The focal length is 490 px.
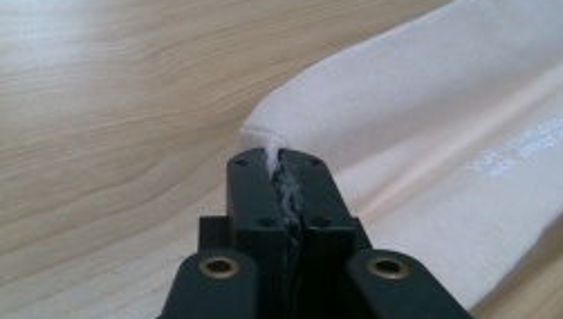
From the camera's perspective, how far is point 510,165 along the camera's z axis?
0.409ft

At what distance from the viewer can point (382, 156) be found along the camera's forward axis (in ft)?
0.406

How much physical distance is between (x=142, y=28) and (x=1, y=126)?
7.4cm

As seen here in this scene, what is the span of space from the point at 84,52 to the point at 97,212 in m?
0.073

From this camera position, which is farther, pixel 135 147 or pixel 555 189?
pixel 135 147

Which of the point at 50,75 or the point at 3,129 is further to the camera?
the point at 50,75

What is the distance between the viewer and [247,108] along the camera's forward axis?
18.7cm

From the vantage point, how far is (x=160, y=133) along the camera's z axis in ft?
0.549

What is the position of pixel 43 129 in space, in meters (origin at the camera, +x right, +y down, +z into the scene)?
(-0.079, -0.010, 0.154)

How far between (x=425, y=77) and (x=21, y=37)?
145 millimetres

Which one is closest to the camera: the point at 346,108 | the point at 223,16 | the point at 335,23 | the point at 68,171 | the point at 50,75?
the point at 346,108

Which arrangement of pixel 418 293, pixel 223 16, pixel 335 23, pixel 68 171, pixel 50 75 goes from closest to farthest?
1. pixel 418 293
2. pixel 68 171
3. pixel 50 75
4. pixel 223 16
5. pixel 335 23

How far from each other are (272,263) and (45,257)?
8.1 cm

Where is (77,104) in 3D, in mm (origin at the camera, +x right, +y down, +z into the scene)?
(-72, -19, 165)

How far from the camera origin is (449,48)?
0.147 m

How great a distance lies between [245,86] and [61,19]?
0.079m

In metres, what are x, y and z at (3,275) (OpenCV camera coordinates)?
(-0.075, 0.031, 0.121)

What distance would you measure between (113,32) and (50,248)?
0.099 metres

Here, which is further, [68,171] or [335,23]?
[335,23]

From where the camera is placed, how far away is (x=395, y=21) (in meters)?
0.256

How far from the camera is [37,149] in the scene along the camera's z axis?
0.149m

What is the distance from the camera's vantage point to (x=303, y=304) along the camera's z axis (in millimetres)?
82

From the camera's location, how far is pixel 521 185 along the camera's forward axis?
121 millimetres
